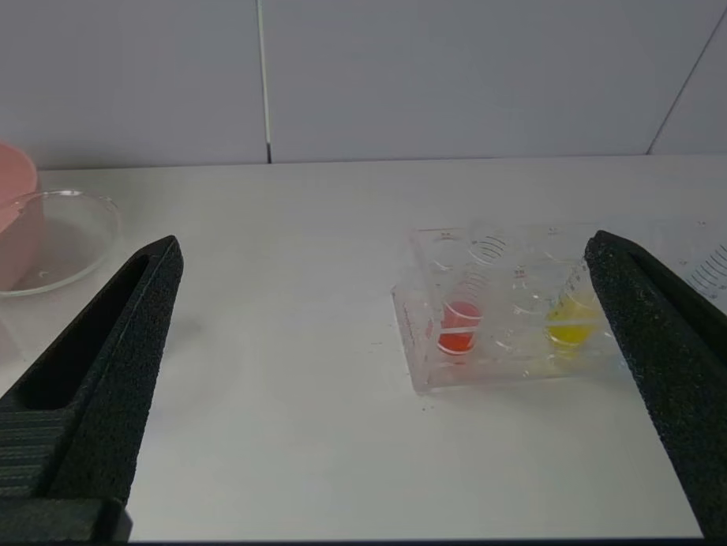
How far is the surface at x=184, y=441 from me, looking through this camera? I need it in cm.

About 30.4 centimetres from the camera.

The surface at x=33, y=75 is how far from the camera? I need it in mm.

Roughly 395 millimetres from the viewpoint.

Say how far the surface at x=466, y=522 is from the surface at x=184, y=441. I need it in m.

I get 0.170 metres.

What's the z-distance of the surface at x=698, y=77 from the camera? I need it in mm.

Roughly 492 millimetres.

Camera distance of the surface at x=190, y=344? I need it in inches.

Somewhere near 13.8 inches.

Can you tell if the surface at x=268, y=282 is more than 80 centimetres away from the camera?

No.

